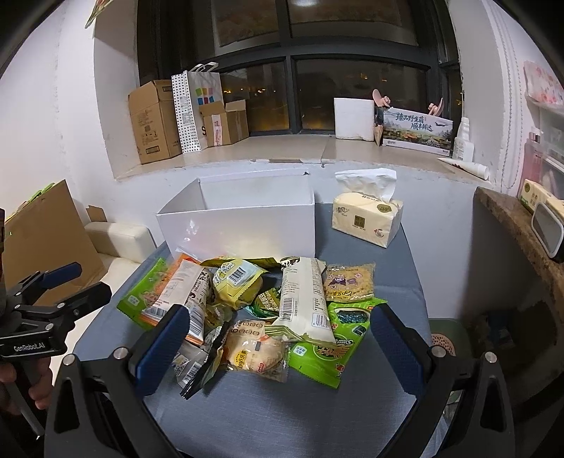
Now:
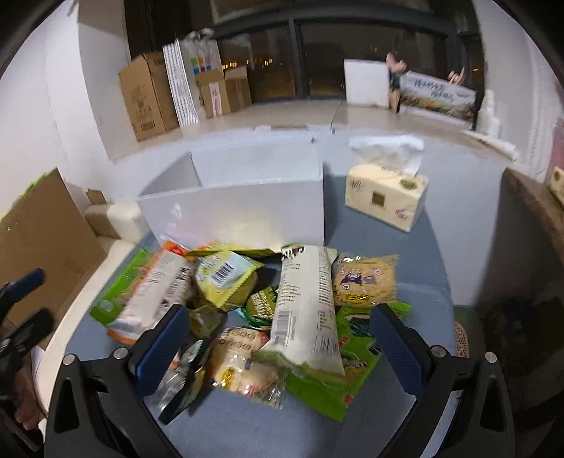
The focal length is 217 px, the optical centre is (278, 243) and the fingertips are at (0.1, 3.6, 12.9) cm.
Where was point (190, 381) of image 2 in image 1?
[212, 358]
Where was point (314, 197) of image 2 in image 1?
[307, 219]
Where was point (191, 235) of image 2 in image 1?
[202, 249]
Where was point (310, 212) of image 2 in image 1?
[304, 230]
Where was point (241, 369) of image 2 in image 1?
[252, 350]
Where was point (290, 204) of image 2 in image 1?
[288, 224]
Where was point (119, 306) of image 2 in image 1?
[145, 301]
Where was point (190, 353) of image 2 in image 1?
[212, 334]
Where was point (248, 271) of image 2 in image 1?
[257, 274]
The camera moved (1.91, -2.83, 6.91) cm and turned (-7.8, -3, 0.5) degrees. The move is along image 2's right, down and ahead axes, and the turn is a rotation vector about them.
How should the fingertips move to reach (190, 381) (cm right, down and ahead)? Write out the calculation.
Same point in image 1: (212, 358)
Lens distortion: too large to triangulate
Depth by eye ≈ 15.1 cm
Right of the camera ≈ -7.6 cm
Down from the camera ≈ 12.1 cm
Offset = (right, down, depth) - fingertips = (-7.6, 12.1, 15.1) - (0.1, 3.6, 12.9) = (-7.7, 8.5, 2.2) cm
Between the fingers? no
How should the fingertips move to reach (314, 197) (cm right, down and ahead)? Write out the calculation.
Same point in image 1: (307, 219)
Lens distortion: too large to triangulate
Depth by eye ≈ 25.3 cm
Right of the camera ≈ 4.4 cm
Down from the camera ≈ -5.6 cm
Offset = (right, down, depth) - fingertips = (4.4, -5.6, 25.3) - (0.1, 3.6, 12.9) = (4.3, -9.2, 12.4) cm
Between the fingers? no
